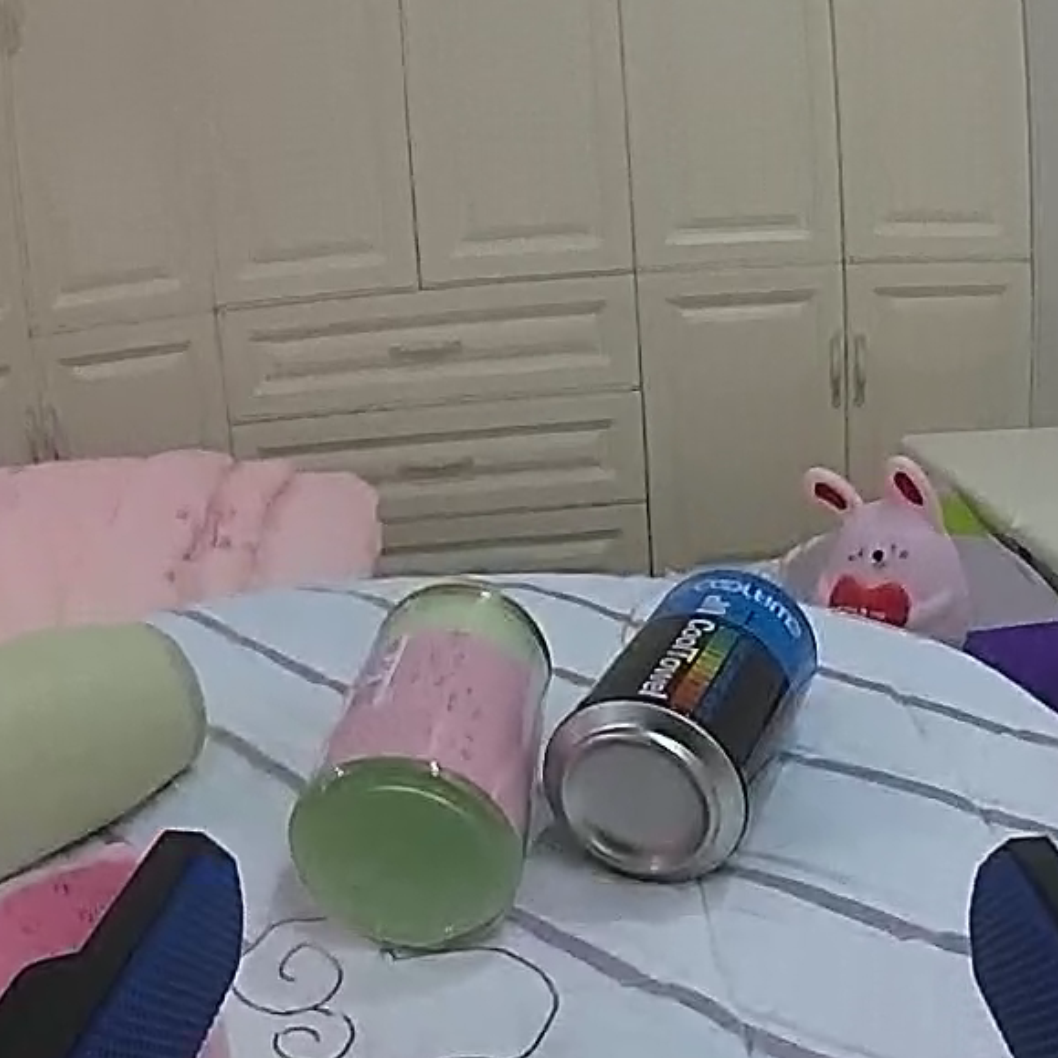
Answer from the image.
Treating the picture as a map oriented with south at the top, which is further south: the pink cup at pixel x=48, y=918 or the pale green cup at pixel x=48, y=737?
The pale green cup

Scanning upward from the bottom edge of the image, which of the pink cup at pixel x=48, y=918 or the pale green cup at pixel x=48, y=737 do you hit first?
The pink cup

If you stood where the camera is, facing the same way, which way, right or left, would you turn your head to look straight at the pale green cup at pixel x=48, y=737?
Left

In photo terms, if a rope tied to the pale green cup at pixel x=48, y=737 is pulled rightwards, does the pale green cup at pixel x=48, y=737 move away from the centre or toward the centre?
Toward the centre

